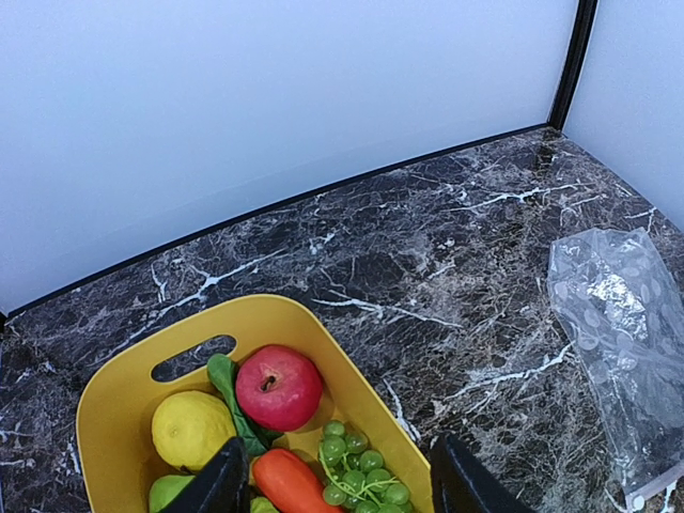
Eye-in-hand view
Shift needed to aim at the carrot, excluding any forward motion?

1.6 in left, 6.8 in down

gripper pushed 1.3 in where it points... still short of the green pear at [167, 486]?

yes

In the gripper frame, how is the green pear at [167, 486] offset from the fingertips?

5.0 in left, 6.2 in down, 2.6 in forward

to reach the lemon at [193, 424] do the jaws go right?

no

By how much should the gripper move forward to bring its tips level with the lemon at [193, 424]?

4.6 in

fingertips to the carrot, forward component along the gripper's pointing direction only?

3.7 in

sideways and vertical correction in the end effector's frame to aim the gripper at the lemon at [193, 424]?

4.4 in left, 5.4 in down

